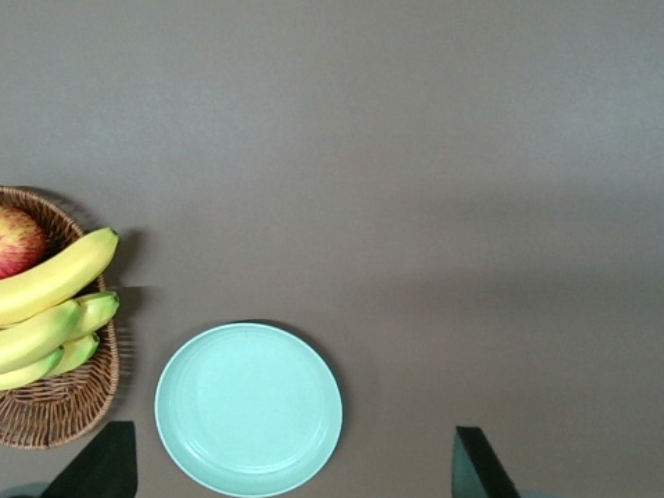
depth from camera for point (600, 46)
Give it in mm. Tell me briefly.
524mm, roughly.
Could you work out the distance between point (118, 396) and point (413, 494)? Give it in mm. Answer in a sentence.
I'd say 350mm.
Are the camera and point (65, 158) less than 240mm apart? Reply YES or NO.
NO.
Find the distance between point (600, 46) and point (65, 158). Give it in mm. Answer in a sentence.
The distance is about 547mm.
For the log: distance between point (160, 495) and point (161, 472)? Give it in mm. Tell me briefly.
Close to 30mm.
